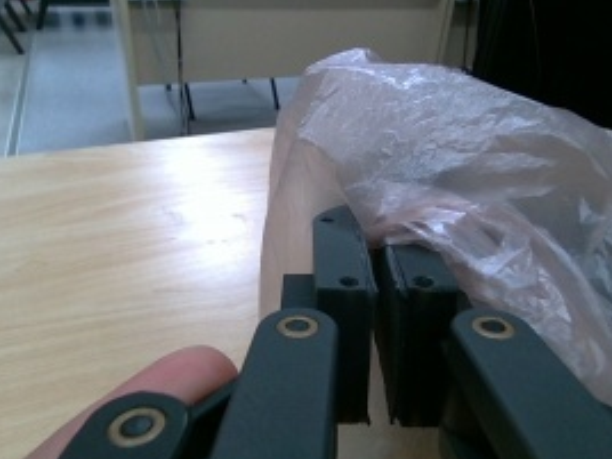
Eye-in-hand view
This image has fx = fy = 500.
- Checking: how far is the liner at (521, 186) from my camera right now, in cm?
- It's roughly 13.5 centimetres from the lens.
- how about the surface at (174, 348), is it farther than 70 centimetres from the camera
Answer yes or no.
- no
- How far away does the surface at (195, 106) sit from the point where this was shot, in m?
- I'd estimate 2.398 metres.
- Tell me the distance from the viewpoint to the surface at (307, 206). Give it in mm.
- The depth is 150 millimetres.
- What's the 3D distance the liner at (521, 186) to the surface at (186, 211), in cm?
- Somewhere around 33.1 centimetres.
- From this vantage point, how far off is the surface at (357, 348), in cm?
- 8.1 centimetres, roughly.
